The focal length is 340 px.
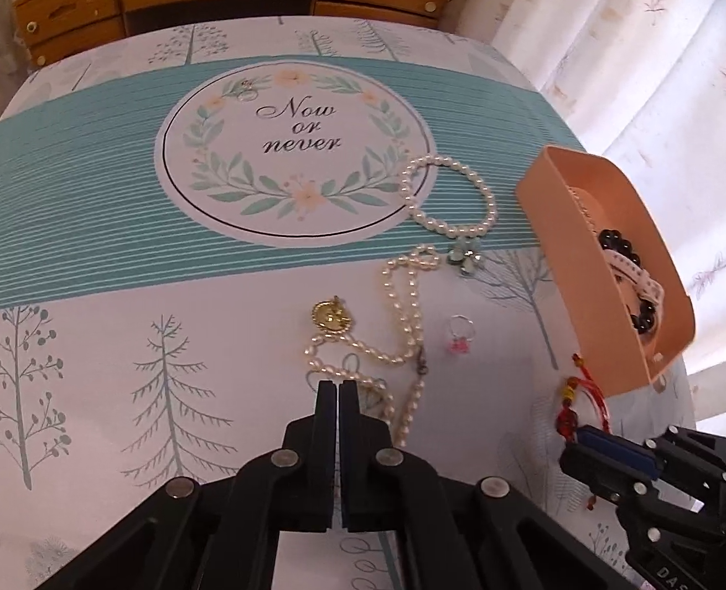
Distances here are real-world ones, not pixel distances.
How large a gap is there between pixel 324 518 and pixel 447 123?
0.29 meters

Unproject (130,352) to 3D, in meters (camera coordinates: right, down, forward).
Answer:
(-0.113, 0.028, 0.137)

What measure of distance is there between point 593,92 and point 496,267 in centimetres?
47.0

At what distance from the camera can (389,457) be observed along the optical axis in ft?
0.26

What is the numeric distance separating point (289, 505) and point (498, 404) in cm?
13.9

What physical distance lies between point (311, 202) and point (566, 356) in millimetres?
190

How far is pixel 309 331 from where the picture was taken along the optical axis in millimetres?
163

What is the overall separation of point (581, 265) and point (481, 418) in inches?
4.72

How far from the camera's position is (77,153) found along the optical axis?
172 millimetres

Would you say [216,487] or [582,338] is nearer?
[216,487]

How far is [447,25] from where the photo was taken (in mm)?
679

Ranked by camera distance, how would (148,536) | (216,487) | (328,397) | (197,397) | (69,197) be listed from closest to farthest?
(148,536)
(216,487)
(328,397)
(197,397)
(69,197)

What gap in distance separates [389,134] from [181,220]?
160 mm

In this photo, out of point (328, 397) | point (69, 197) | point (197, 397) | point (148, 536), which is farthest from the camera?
point (69, 197)

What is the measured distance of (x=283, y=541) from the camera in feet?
0.39

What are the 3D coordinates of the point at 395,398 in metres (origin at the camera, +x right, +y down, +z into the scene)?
(0.016, 0.050, 0.159)

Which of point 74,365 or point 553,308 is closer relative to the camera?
point 74,365

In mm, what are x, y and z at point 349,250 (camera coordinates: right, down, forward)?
(-7, -24, 186)

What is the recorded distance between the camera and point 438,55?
1.069ft

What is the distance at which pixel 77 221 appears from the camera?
0.505 ft

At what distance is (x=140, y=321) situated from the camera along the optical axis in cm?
14.4

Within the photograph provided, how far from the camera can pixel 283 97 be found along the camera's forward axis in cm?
23.1

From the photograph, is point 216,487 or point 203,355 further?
point 203,355
